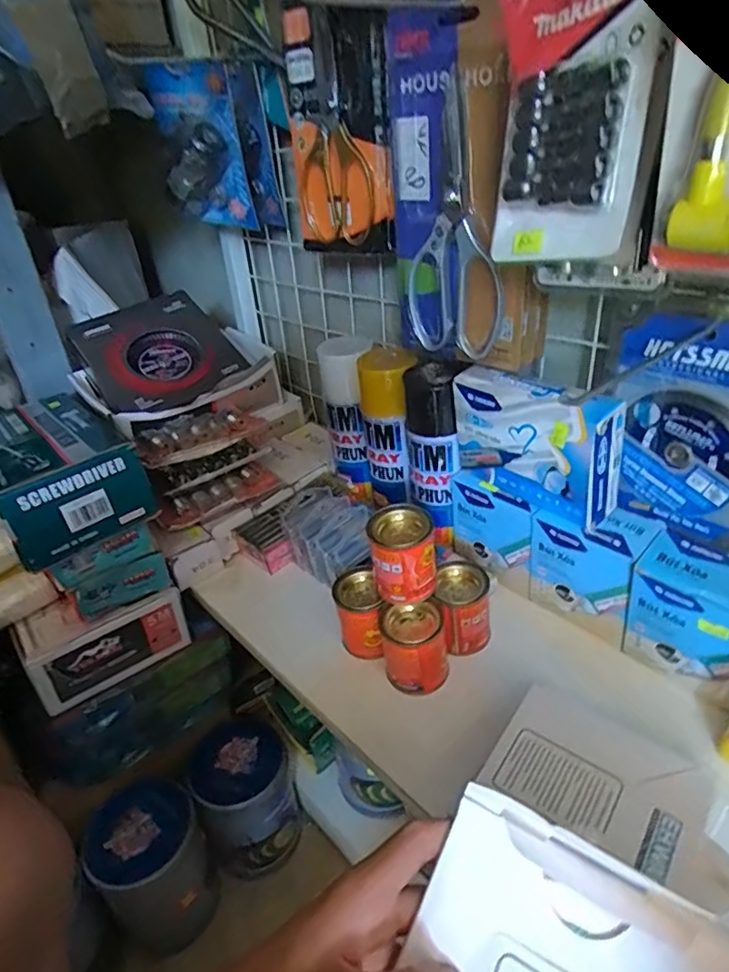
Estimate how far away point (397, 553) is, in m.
0.474
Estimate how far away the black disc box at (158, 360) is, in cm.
74.5
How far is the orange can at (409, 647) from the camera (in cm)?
49.2
